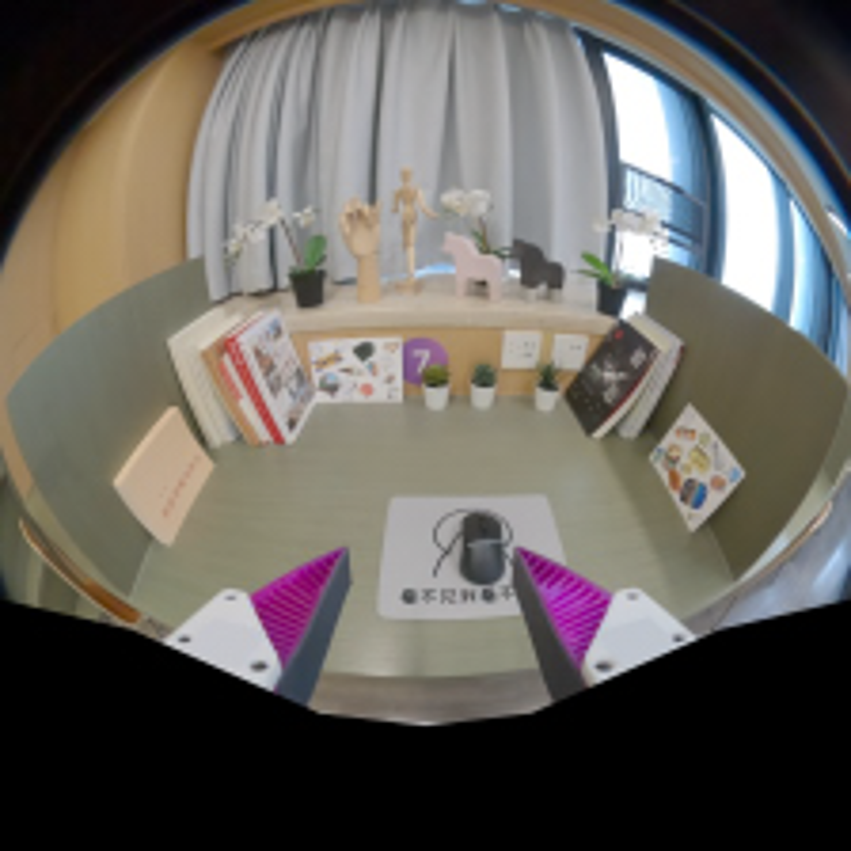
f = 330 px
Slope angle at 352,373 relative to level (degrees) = 80
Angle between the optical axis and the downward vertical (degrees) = 54
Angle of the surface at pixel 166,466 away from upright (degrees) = 13
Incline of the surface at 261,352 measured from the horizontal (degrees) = 78
